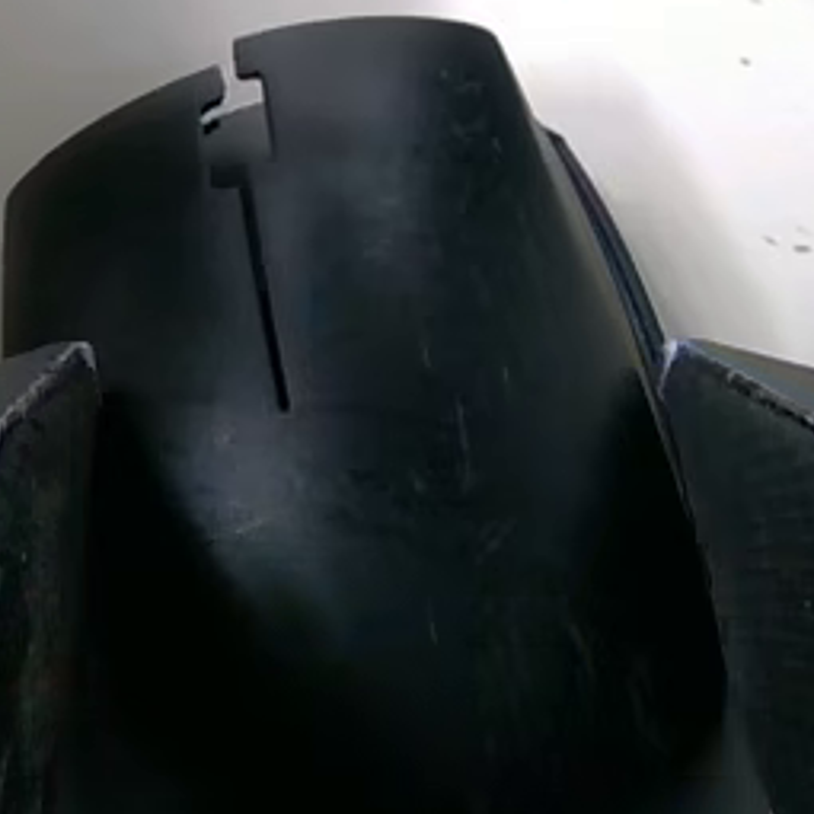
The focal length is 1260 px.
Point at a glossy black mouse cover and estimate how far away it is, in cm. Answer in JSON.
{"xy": [413, 809], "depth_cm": 7.9}
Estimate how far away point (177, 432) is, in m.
0.099
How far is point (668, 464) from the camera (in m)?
0.100
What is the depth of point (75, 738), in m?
0.091
